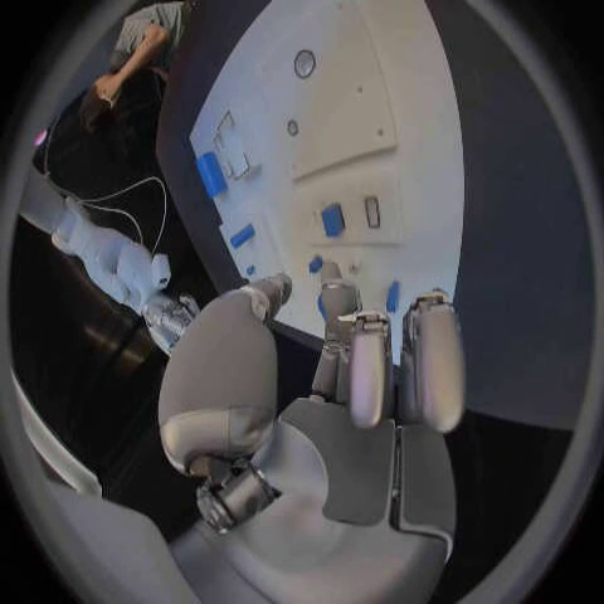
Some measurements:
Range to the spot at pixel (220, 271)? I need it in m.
0.467
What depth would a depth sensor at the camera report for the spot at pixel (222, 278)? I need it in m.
0.498
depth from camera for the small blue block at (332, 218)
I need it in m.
0.151
